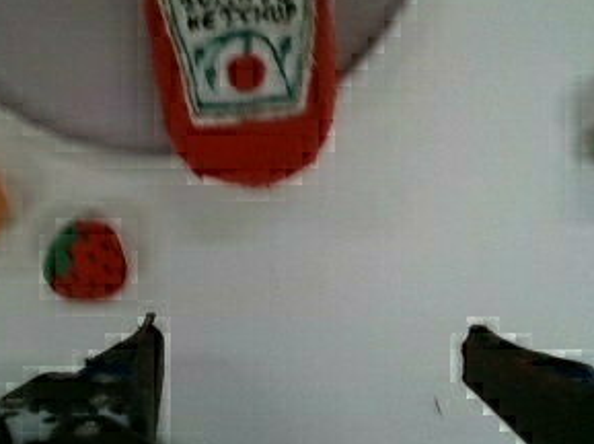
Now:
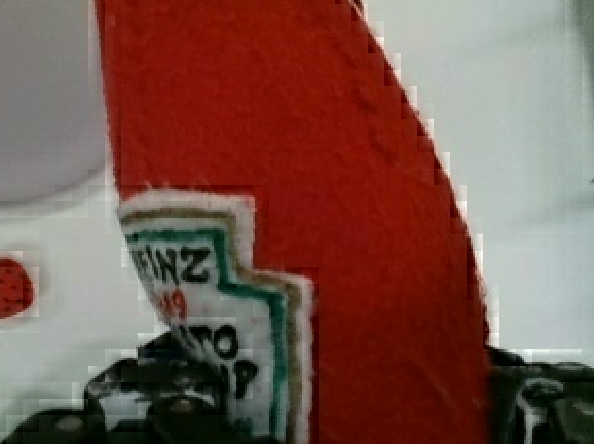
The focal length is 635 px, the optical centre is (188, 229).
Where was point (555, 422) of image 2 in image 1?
on the gripper
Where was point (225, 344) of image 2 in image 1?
moved
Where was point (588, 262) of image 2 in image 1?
hidden
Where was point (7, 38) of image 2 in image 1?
out of view
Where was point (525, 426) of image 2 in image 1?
on the gripper
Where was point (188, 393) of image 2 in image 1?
on the gripper
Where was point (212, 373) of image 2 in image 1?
on the gripper
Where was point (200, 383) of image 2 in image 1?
on the gripper
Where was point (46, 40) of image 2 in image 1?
out of view
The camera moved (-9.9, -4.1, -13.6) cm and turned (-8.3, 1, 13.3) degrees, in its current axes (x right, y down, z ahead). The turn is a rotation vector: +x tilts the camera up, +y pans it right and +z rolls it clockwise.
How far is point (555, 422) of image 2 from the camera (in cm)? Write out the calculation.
In image 1: it moves with the camera, so can't triangulate
Depth by eye ≈ 11.2 cm
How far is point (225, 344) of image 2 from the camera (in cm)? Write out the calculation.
In image 1: it moved, so can't triangulate
Depth by eye ≈ 12.8 cm
